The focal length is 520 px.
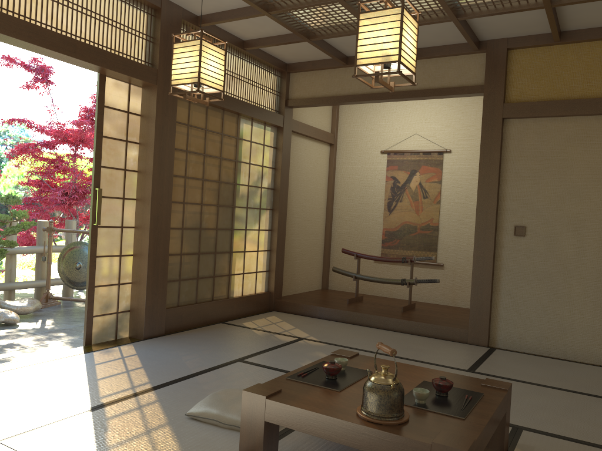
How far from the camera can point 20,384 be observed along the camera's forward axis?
325 centimetres

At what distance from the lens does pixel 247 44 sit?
18.1 ft

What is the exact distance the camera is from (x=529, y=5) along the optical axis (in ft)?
13.5

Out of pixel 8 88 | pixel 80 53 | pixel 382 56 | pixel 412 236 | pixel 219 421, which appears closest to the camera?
pixel 382 56

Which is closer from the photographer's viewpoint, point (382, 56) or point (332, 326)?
point (382, 56)

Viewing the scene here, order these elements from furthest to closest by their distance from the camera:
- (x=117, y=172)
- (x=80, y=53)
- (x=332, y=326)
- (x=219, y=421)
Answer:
(x=332, y=326) → (x=117, y=172) → (x=80, y=53) → (x=219, y=421)

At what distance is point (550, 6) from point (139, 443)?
13.7ft

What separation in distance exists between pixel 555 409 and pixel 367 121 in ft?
15.7

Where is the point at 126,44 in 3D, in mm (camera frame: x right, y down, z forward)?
(-1450, -1509, 4337)

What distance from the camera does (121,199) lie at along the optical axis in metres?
4.52

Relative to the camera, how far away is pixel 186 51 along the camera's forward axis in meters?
2.94

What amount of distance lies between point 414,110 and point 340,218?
70.6 inches

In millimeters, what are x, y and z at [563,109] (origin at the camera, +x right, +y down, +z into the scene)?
(2393, -1059, 4753)

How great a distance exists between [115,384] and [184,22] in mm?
3271

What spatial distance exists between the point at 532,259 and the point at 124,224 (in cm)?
377

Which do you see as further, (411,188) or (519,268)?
(411,188)

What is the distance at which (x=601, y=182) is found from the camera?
15.3 ft

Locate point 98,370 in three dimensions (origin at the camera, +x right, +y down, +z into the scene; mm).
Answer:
(-1406, 1010, 3619)

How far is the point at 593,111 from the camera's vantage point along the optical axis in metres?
4.63

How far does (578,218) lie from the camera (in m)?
4.75

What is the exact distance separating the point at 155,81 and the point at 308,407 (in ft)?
10.9

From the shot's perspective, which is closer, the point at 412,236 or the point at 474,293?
the point at 474,293

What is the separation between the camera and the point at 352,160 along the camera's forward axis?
740 centimetres
